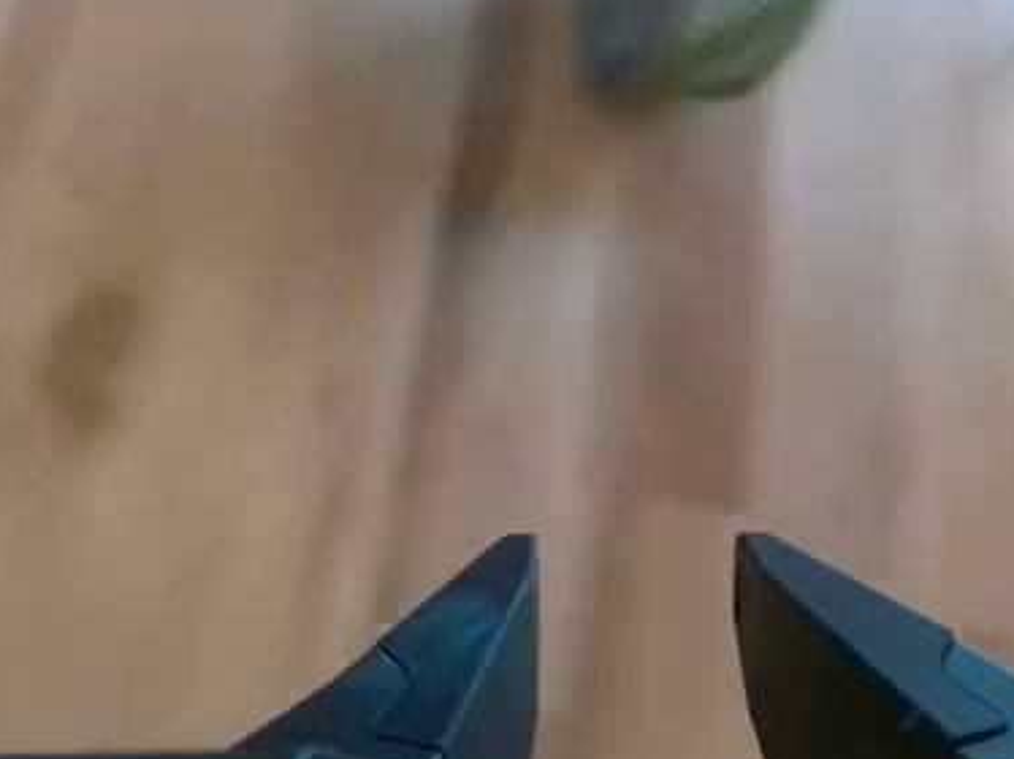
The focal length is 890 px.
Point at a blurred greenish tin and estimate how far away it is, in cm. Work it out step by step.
Position in the image: (711, 9)
Edges: (578, 16), (812, 16)
Apparent span = 812 - 578 = 234 px
Actual span ≈ 6.6 cm
Distance = focal length × actual span / apparent span = 890 × 6.6 / 234 = 25.1 cm
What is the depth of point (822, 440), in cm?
22.7
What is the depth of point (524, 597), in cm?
8.7
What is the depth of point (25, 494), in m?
0.17
